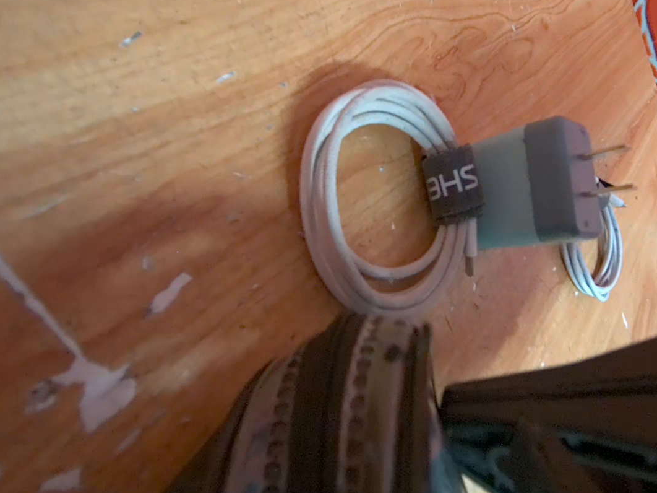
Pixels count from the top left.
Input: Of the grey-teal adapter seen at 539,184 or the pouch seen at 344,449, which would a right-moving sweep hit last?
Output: the grey-teal adapter
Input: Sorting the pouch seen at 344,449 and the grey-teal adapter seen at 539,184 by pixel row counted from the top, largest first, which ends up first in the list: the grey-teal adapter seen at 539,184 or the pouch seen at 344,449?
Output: the pouch
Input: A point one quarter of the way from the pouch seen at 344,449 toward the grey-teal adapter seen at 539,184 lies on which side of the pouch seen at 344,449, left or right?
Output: right
